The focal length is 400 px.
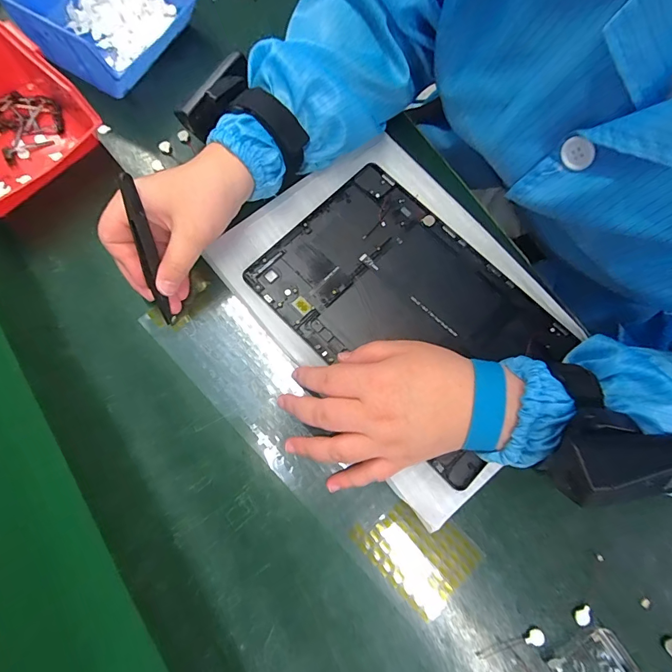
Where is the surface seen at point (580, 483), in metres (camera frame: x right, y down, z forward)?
(0.128, 0.078, 0.210)

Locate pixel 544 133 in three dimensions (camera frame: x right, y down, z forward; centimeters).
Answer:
(13.0, -12.6, 25.1)

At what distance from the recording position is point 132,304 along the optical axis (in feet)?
1.065

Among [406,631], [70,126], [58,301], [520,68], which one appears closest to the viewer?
[520,68]

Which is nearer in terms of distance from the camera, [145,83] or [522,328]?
[522,328]

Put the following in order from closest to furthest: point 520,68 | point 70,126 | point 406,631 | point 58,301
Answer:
point 520,68, point 406,631, point 58,301, point 70,126

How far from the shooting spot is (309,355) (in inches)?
12.24

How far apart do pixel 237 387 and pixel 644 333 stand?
0.399 metres

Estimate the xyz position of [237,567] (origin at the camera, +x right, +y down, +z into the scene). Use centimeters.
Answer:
(-7.0, 16.4, 28.1)

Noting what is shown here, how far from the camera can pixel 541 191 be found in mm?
270

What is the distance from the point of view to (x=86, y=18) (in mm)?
389

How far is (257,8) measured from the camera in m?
0.408

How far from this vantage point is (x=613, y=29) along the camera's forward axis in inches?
7.00

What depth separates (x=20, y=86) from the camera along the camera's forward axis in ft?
1.211

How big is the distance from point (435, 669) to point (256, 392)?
22.7 centimetres

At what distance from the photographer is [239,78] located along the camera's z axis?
1.031 ft

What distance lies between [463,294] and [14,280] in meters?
0.369

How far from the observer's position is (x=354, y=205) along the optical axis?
0.349 meters

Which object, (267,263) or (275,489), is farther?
(267,263)

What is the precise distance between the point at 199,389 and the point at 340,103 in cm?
24.3

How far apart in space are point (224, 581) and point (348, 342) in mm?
193

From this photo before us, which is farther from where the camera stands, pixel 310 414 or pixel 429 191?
pixel 429 191

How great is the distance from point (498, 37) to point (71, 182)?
0.351 meters
